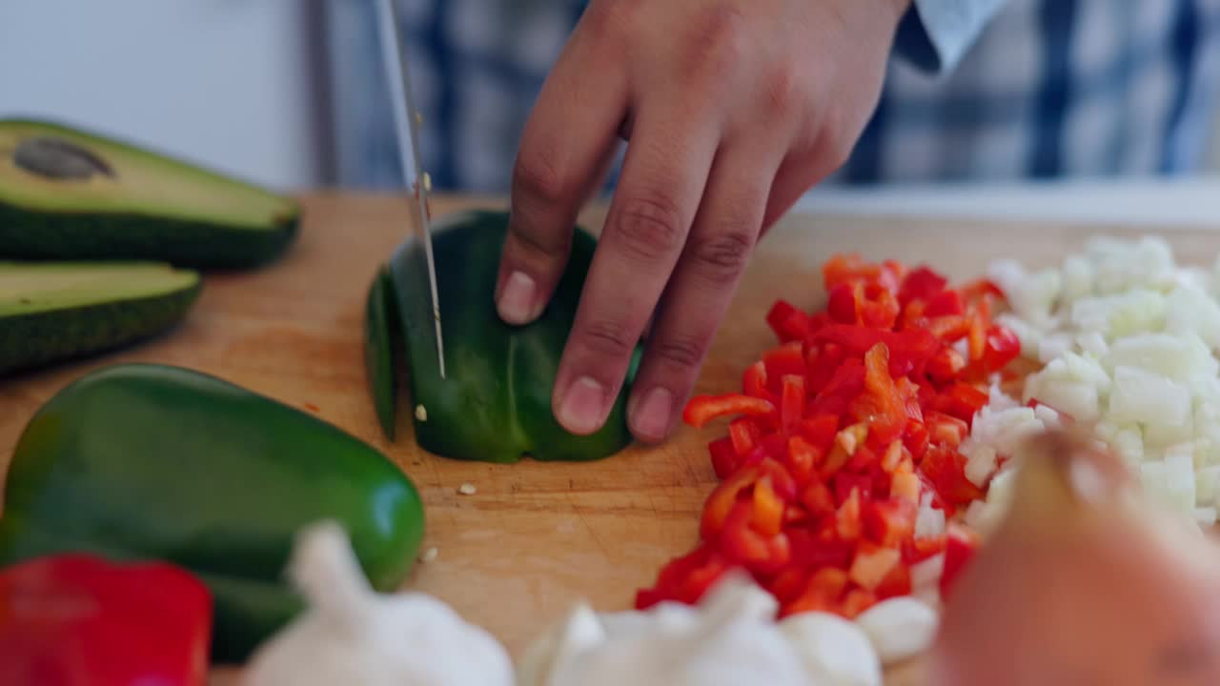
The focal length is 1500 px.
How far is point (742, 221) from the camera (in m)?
0.41
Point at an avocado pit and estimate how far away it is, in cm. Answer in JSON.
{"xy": [59, 159], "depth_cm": 51.3}
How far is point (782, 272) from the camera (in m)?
0.55
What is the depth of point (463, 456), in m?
0.42
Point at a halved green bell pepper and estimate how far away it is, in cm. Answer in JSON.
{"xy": [479, 353], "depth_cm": 42.0}
